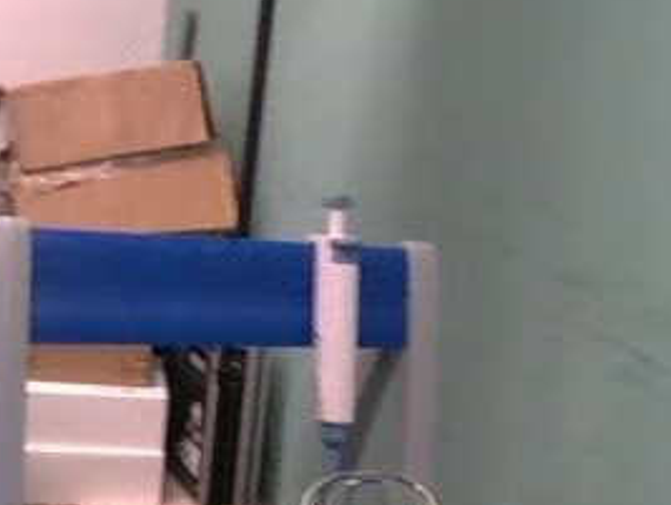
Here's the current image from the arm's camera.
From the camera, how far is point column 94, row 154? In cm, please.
The depth is 179.3 centimetres.
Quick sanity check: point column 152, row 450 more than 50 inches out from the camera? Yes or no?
Yes.
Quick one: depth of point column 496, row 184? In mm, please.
It's roughly 1182 millimetres from the lens.
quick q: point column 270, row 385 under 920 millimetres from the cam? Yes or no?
No.
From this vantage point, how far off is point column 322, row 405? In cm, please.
Depth: 63.8 centimetres.
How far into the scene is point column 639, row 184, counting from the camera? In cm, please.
Approximately 95.4 centimetres.
